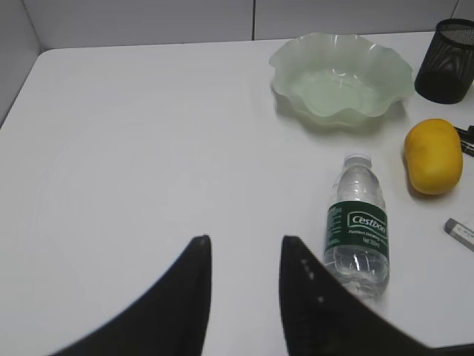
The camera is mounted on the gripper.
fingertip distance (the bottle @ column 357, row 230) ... 25.4 centimetres.
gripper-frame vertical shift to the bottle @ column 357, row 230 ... Down: 10.9 centimetres.
